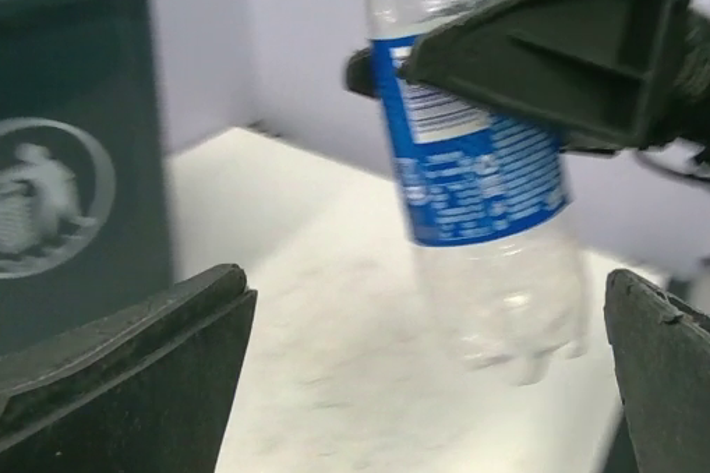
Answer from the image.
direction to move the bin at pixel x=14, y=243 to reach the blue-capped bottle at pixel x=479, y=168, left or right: right
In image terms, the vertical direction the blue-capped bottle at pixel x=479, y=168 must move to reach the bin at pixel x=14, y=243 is down.
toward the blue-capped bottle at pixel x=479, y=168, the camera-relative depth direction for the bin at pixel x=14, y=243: closer
